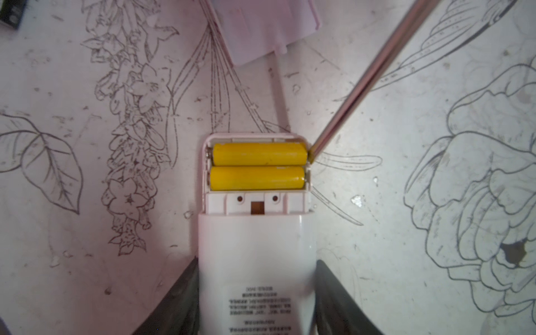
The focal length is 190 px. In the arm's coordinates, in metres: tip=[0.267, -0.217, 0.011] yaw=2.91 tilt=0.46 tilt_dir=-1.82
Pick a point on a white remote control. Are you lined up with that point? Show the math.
White remote control: pixel (255, 246)
Where the gripper would land: (255, 272)
Error right in the picture ~ 0.000 m
Error up in the picture ~ 0.017 m
Picture right, in the arm's axes = (cos(yaw), sin(yaw)) = (cos(2.91), sin(2.91)) = (-0.973, 0.230)
Picture up, in the arm's axes = (-sin(yaw), cos(yaw)) = (-0.230, -0.973)
Move = error right * picture right + error up * picture up = 0.000 * (-0.973, 0.230) + 0.017 * (-0.230, -0.973) = (-0.004, -0.017) m
Target = tip + move = (0.267, -0.217) + (-0.004, -0.017) = (0.263, -0.234) m
Length of the move = sqrt((-0.004)**2 + (-0.017)**2) = 0.017 m
Lined up (within 0.02 m)? 0.017 < 0.02, so yes
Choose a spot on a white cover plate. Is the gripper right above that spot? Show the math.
White cover plate: pixel (261, 26)
Where the gripper would land: (255, 272)
Error right in the picture ~ 0.004 m
Error up in the picture ~ 0.115 m
Picture right, in the arm's axes = (cos(yaw), sin(yaw)) = (cos(2.91), sin(2.91)) = (-0.973, 0.230)
Picture up, in the arm's axes = (-sin(yaw), cos(yaw)) = (-0.230, -0.973)
Move = error right * picture right + error up * picture up = 0.004 * (-0.973, 0.230) + 0.115 * (-0.230, -0.973) = (-0.030, -0.111) m
Target = tip + move = (0.267, -0.217) + (-0.030, -0.111) = (0.237, -0.328) m
Length of the move = sqrt((-0.030)**2 + (-0.111)**2) = 0.115 m
Lined up (within 0.02 m)? 0.115 >= 0.02, so no
